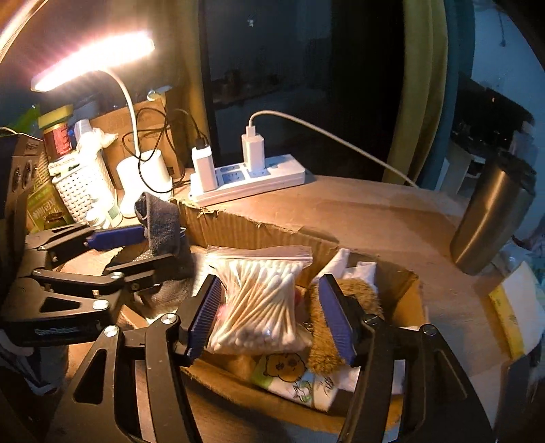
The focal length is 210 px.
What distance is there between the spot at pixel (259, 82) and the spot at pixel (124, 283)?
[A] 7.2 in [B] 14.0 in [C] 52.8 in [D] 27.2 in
[D]
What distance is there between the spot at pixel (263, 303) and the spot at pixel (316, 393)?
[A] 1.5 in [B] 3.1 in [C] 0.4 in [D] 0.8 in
[B]
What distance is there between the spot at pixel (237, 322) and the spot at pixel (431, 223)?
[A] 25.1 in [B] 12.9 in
[B]
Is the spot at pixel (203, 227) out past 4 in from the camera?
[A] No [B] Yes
[B]
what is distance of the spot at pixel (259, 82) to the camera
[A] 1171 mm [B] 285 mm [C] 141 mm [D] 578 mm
[D]
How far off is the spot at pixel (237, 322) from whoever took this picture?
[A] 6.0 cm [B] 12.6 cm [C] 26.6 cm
[B]
